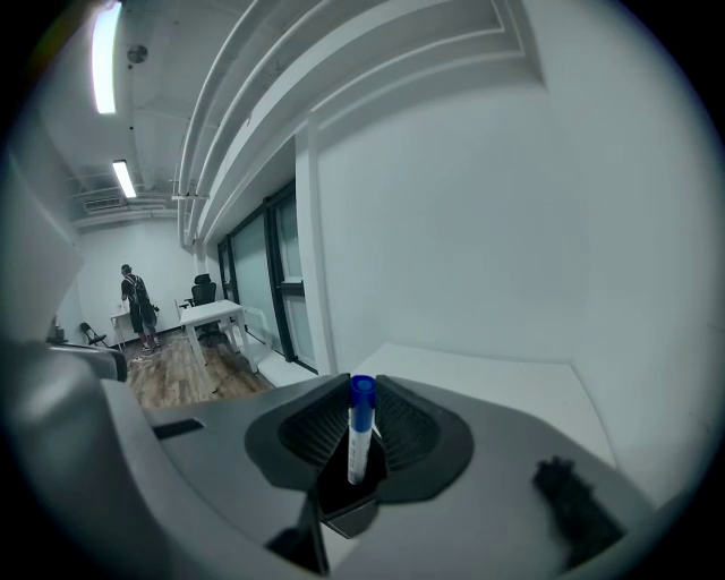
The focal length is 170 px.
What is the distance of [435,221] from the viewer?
454 millimetres

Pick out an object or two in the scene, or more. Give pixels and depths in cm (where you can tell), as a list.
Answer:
- person (138, 303)
- blue cap (359, 432): 10.2 cm
- desk (213, 309)
- black pen holder (343, 504)

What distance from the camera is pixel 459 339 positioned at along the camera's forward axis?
47.2 centimetres

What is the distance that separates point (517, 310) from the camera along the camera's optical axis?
14.30 inches

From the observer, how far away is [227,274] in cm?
291.2

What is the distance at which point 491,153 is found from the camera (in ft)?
1.039

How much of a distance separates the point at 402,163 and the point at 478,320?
53.3cm

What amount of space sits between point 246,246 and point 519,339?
2743mm

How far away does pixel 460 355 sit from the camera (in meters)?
0.473

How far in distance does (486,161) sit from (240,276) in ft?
10.092

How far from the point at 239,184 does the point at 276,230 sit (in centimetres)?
56.6

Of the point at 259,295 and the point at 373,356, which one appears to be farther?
the point at 259,295

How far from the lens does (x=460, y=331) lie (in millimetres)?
467

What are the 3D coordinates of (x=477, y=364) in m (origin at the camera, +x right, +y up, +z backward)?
(0.317, -0.208, -0.405)

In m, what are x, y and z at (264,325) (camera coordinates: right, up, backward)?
(-1.326, -0.475, -2.064)

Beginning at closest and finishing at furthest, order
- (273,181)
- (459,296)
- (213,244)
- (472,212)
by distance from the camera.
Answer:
1. (472,212)
2. (459,296)
3. (273,181)
4. (213,244)

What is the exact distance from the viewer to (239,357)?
1896mm

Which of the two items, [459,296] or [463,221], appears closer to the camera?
[463,221]
